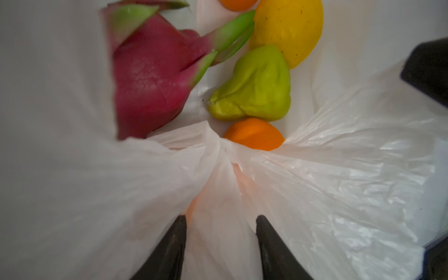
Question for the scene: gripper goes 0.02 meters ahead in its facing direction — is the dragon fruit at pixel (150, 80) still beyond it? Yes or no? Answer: yes
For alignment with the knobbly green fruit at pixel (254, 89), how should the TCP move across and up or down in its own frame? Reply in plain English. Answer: It needs 0.030 meters right and 0.060 meters up.
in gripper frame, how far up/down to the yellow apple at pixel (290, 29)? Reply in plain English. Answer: In the tool frame, the vertical correction needed to align with the yellow apple at pixel (290, 29) is 0.105 meters up.
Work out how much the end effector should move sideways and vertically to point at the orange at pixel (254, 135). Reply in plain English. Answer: Move the gripper 0.031 meters right and 0.025 meters up.
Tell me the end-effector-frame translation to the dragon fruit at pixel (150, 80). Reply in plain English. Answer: The fingertips will meet the dragon fruit at pixel (150, 80) after a gripper-frame move of 0.045 meters left, 0.072 meters up and 0.046 meters forward.
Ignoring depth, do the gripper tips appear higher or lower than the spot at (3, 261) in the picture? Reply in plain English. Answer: In the picture, the gripper tips appear higher than the spot at (3, 261).
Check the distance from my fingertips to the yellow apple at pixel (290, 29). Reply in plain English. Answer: 0.169 meters, roughly.
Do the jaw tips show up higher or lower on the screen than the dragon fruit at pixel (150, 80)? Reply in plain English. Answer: In the image, the jaw tips appear lower than the dragon fruit at pixel (150, 80).
